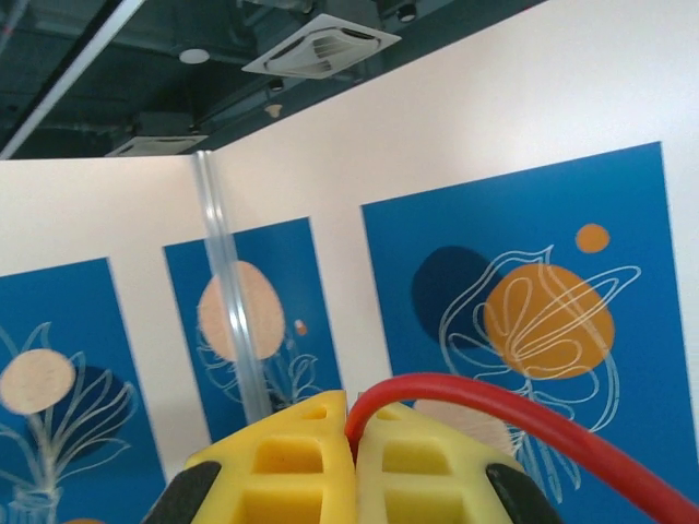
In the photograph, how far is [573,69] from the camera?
490 millimetres

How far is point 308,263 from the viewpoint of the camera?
828 millimetres

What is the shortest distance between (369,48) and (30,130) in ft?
9.283

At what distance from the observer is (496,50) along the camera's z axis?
1.771 ft

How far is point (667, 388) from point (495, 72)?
0.431 metres

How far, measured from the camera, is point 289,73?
347.1cm

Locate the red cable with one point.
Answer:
(524, 420)

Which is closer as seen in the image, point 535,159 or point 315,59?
point 535,159

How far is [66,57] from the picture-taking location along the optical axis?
2.590m

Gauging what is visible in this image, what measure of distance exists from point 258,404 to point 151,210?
1.620 ft

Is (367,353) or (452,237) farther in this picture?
(367,353)

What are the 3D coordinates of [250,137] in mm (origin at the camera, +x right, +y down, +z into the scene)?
(-195, -252, 864)

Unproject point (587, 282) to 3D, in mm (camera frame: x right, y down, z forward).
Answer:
(293, 25, 522)

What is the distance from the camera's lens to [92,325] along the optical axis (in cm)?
77.3

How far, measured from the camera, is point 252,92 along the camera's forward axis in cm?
406.3

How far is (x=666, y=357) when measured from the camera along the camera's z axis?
483 millimetres

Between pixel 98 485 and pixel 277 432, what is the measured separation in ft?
2.918
